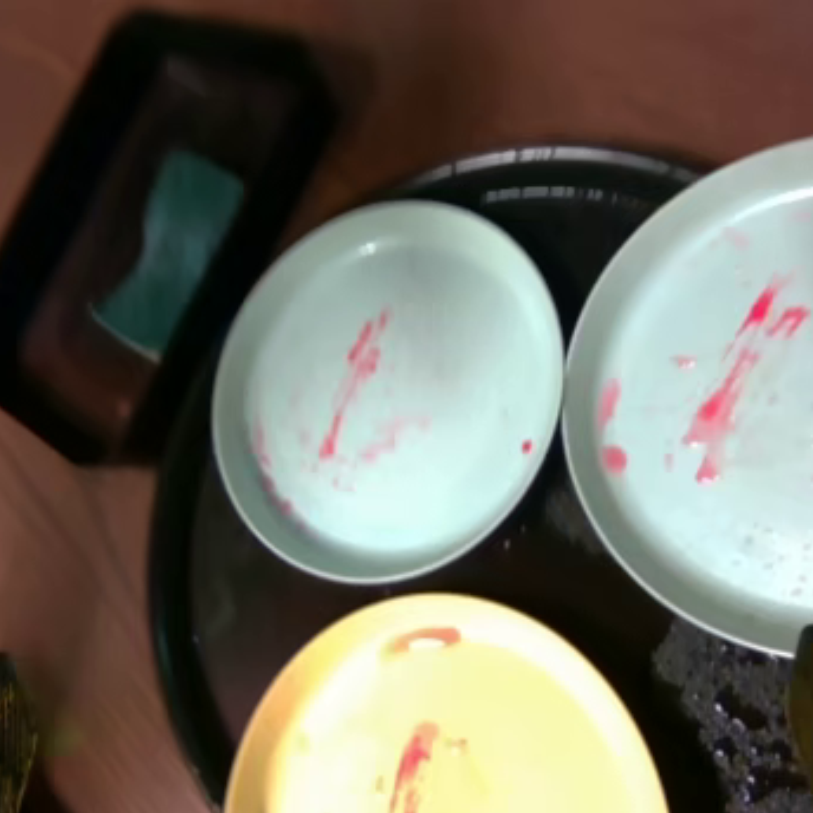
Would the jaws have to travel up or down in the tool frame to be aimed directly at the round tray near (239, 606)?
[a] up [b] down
b
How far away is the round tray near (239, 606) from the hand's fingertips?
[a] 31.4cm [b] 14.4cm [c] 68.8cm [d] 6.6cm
a
